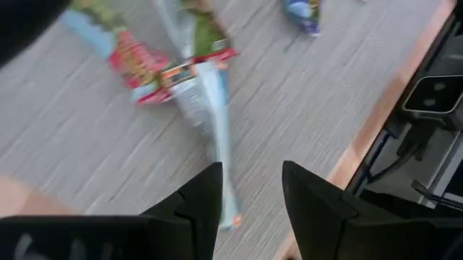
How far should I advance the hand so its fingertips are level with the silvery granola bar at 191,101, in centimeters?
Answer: 7.8cm.
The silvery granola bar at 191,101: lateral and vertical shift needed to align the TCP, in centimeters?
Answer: 4.2cm to the left / 1.7cm up.
